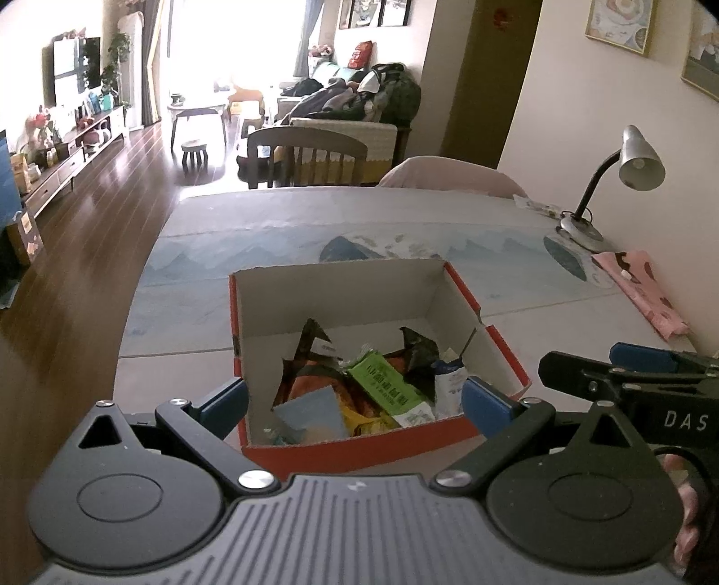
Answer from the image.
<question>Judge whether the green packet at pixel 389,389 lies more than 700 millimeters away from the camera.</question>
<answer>No</answer>
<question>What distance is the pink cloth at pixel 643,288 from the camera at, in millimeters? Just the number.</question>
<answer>700</answer>
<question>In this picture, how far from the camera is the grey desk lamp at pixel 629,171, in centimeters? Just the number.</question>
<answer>58.2</answer>
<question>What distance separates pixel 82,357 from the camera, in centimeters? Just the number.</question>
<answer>109.9</answer>
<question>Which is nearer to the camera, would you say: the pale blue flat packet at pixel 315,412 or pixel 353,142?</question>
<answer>pale blue flat packet at pixel 315,412</answer>
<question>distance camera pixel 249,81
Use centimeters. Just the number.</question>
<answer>381.5</answer>
